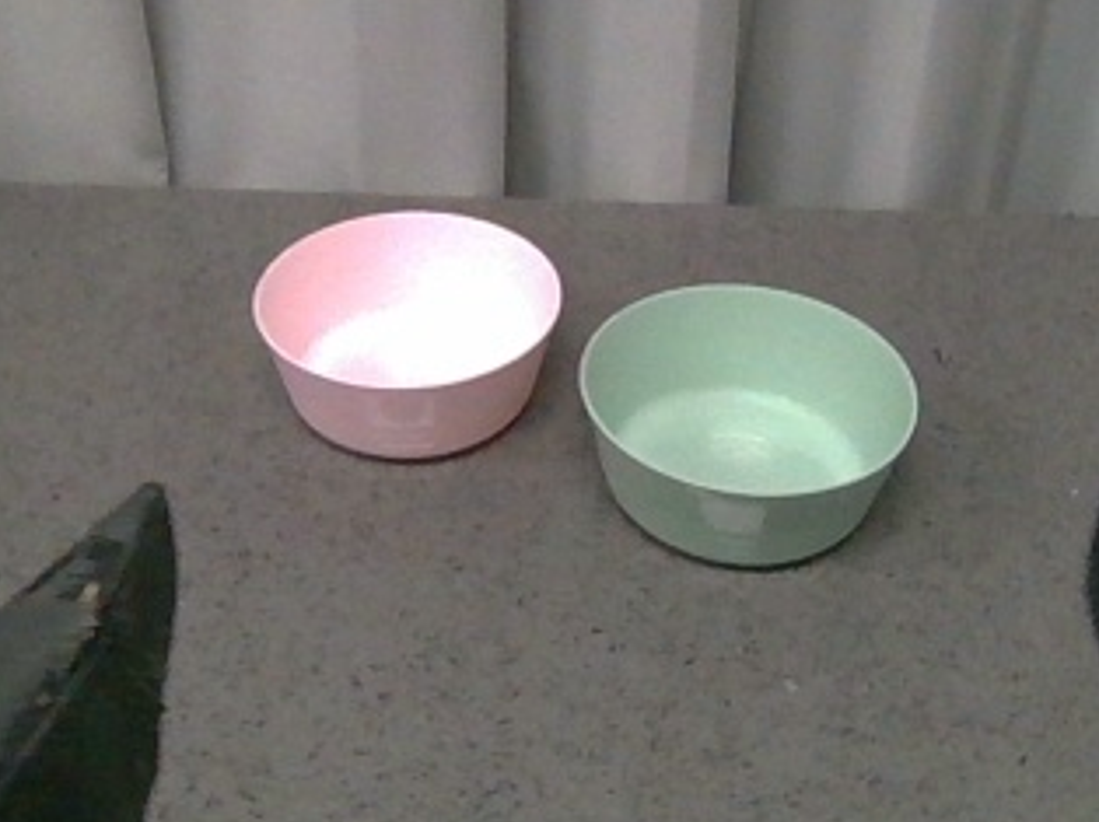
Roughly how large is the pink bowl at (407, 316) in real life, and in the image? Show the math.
Physical size: about 11.3 cm
Opposite edges: (260, 334), (547, 334)
Apparent size = 547 - 260 = 287 px
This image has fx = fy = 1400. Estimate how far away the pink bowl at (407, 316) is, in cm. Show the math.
Depth = focal length * physical size / apparent size = 1400 * 11.3 / 287 = 55.1 cm
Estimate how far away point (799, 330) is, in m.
0.536
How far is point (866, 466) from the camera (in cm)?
50.0
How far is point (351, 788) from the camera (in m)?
0.403
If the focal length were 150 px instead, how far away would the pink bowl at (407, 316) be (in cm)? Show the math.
Depth = focal length * physical size / apparent size = 150 * 11.3 / 287 = 5.9 cm
